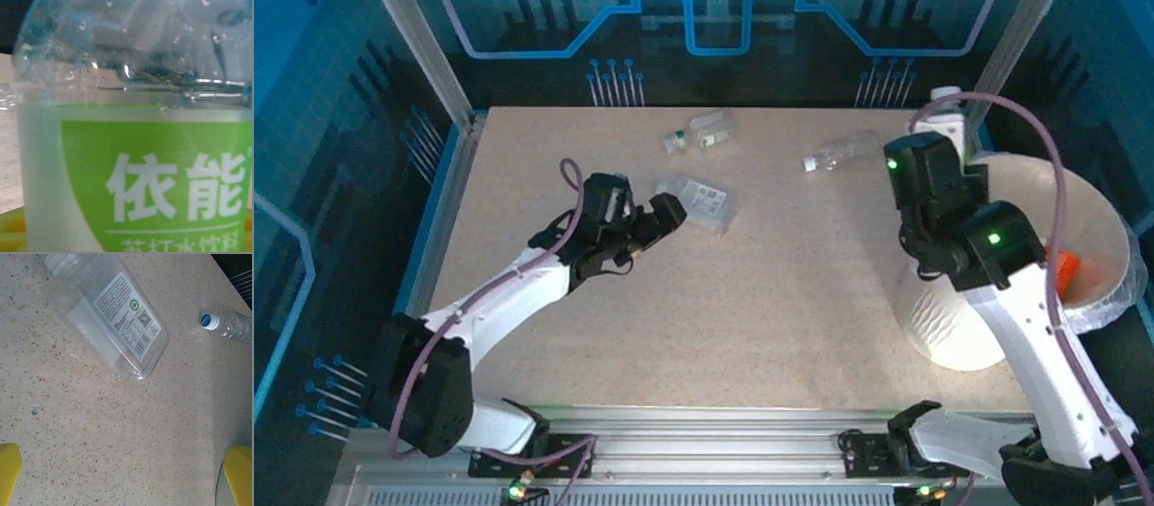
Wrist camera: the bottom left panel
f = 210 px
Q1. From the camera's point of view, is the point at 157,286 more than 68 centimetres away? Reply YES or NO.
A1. NO

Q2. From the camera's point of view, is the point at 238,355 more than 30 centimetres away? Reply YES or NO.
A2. YES

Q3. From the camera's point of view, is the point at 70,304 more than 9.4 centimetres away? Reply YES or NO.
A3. YES

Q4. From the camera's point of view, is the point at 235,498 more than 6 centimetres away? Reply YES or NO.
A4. YES

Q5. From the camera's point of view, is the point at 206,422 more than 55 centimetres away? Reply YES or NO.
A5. NO

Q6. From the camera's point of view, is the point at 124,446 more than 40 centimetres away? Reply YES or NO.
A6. NO

